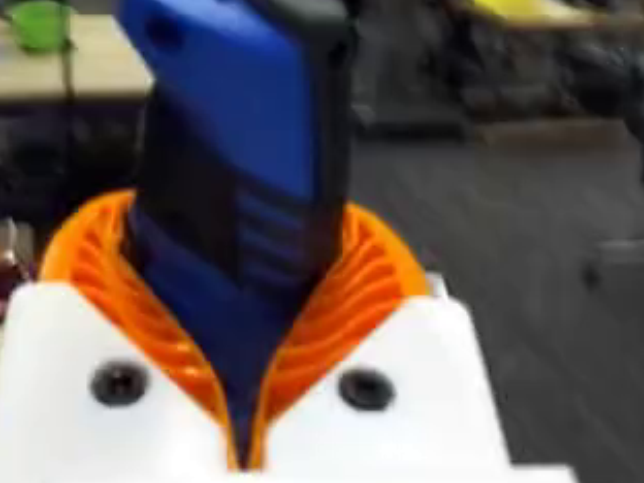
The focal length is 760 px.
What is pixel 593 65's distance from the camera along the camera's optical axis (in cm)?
505.7

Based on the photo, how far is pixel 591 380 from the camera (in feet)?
8.987

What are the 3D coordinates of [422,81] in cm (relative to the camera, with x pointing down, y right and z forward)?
(-104.3, 63.6, 497.2)

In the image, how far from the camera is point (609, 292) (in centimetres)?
334.8

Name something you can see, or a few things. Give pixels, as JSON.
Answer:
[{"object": "bright blue pen-shaped screwdriver", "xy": [232, 143]}]

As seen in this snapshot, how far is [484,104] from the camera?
16.111 ft

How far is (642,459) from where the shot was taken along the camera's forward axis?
2412 millimetres

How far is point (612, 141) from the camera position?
5.320 meters

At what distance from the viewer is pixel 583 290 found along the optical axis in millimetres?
3337

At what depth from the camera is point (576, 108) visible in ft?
16.691
